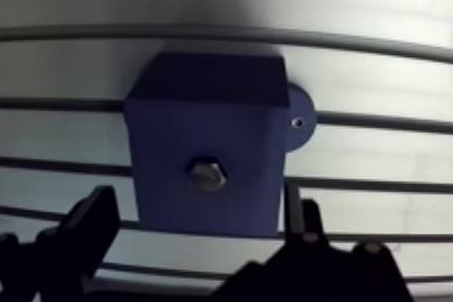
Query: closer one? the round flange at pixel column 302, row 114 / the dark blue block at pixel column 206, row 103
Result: the dark blue block
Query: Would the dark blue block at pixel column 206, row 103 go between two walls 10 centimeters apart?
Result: yes
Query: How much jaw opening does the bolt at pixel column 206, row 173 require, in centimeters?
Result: 1.7 centimeters
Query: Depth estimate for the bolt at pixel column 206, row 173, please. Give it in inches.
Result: 7.8 inches
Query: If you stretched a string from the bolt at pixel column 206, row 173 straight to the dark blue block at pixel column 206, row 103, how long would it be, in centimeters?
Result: 3.4 centimeters
